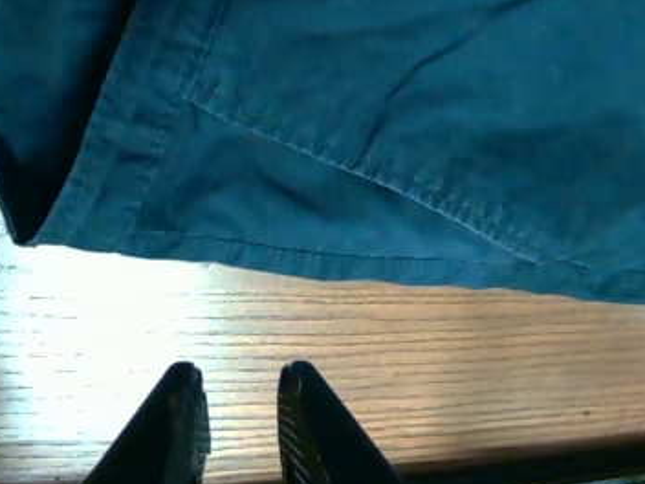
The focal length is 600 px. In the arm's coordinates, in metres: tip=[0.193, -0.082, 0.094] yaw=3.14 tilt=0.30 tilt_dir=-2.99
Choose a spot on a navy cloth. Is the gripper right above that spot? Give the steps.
Navy cloth: pixel (404, 66)
Where the gripper would land: (152, 183)
Offset right in the picture ≈ 0.082 m
Offset up in the picture ≈ 0.027 m
Picture right, in the arm's axes = (cos(yaw), sin(yaw)) = (cos(3.14), sin(3.14)) = (-1.000, 0.002)
Picture up, in the arm's axes = (-sin(yaw), cos(yaw)) = (-0.002, -1.000)
Move = offset right · picture right + offset up · picture up = 0.082 · (-1.000, 0.002) + 0.027 · (-0.002, -1.000) = (-0.082, -0.027) m
Goal = tip + move = (0.193, -0.082) + (-0.082, -0.027) = (0.111, -0.109) m
Distance to move = √((-0.082)² + (-0.027)²) = 0.086 m
Lined up (within 0.02 m)? 0.086 ≥ 0.02, so no
